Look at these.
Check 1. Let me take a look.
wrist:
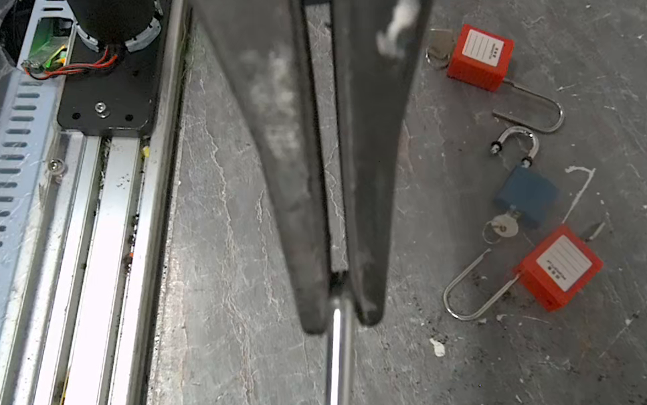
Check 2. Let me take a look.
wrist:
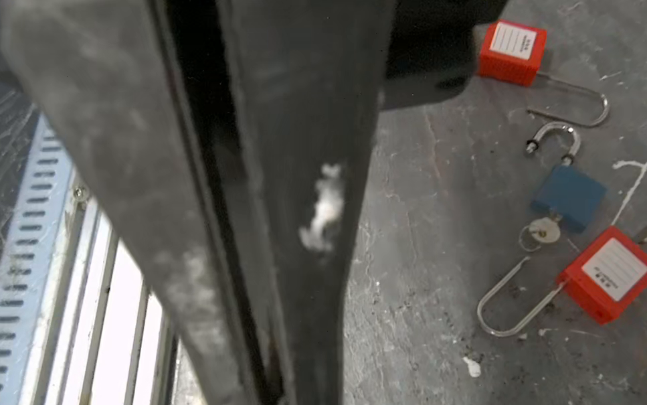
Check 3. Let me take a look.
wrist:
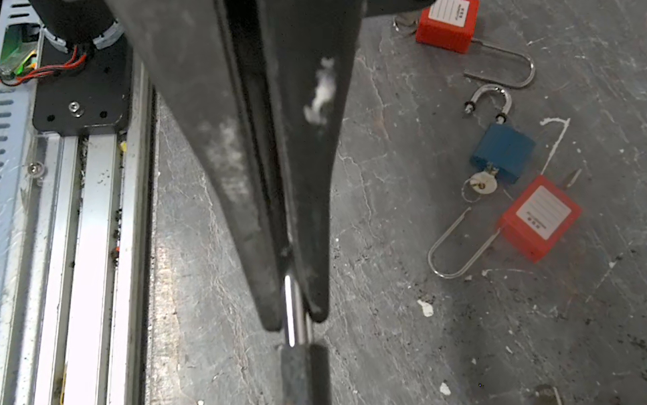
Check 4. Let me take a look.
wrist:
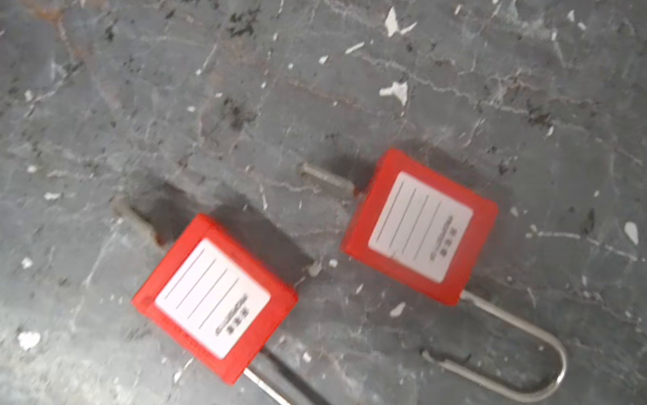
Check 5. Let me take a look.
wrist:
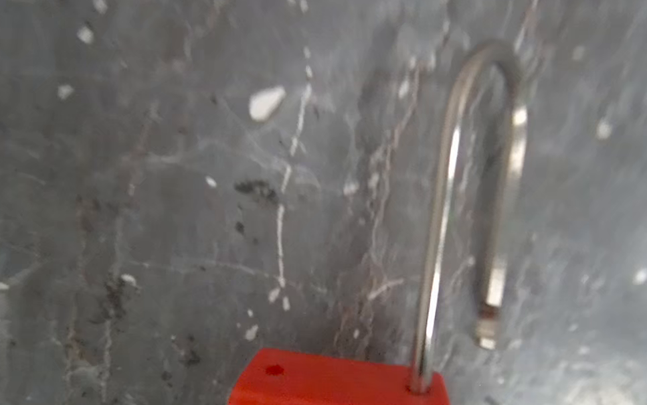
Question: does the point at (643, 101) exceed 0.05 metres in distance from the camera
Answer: Yep.

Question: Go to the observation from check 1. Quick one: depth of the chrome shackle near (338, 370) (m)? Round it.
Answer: 0.08 metres.

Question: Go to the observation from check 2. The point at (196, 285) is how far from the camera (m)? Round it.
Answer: 0.06 metres.

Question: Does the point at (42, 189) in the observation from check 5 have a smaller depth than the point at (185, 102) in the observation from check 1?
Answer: Yep.

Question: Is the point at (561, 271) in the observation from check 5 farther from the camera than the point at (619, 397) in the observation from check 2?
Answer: Nope.

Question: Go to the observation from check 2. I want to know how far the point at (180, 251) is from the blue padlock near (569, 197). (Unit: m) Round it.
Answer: 0.31 metres.

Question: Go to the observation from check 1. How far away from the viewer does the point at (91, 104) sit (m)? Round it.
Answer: 0.37 metres.

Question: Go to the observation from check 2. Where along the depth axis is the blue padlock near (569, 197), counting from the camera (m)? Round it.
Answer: 0.31 metres.

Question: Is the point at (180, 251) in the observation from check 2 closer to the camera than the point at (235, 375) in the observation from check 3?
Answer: Yep.

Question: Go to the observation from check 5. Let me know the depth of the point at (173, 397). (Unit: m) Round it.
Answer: 0.11 metres.

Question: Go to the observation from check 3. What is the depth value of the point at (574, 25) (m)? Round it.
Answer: 0.42 metres.

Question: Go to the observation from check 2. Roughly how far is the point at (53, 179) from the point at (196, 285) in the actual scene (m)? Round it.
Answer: 0.35 metres.

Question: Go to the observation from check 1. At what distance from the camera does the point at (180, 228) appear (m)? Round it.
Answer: 0.33 metres.

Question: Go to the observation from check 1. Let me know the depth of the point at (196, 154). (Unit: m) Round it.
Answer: 0.36 metres.

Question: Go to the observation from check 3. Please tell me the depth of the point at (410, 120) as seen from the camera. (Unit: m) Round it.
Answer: 0.38 metres.

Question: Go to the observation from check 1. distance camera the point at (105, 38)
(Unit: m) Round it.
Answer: 0.37 metres.

